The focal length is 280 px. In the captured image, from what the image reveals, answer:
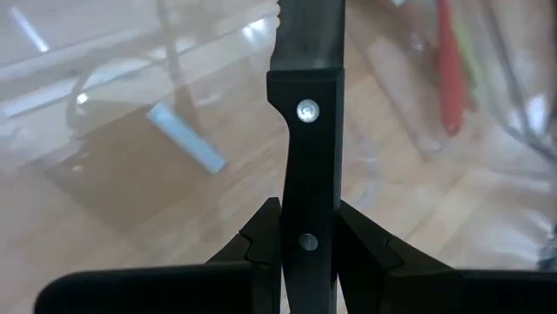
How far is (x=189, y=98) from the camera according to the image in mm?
141

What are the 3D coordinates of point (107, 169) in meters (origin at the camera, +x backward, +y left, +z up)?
(-0.126, 0.078, -0.004)

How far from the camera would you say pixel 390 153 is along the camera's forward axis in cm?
22.1

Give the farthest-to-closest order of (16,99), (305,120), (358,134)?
1. (358,134)
2. (16,99)
3. (305,120)

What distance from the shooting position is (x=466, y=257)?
30.2 cm

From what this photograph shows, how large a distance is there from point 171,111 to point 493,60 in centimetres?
32.2

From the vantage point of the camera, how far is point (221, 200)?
0.155 meters

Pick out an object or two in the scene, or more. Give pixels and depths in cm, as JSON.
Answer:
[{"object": "black-handled steel knife", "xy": [309, 131], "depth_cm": 7.3}]

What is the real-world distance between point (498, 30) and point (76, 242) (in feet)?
1.293

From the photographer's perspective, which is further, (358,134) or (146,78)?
(358,134)

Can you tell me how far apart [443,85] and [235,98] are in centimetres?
19.5

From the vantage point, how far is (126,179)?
5.13 inches

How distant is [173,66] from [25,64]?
55 mm

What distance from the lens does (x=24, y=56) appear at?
0.108 metres

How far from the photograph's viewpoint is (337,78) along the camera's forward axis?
6.8cm

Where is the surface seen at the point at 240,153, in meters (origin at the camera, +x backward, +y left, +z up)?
(-0.158, 0.022, 0.003)

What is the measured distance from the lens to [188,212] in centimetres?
14.6

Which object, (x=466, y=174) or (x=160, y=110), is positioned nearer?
(x=160, y=110)
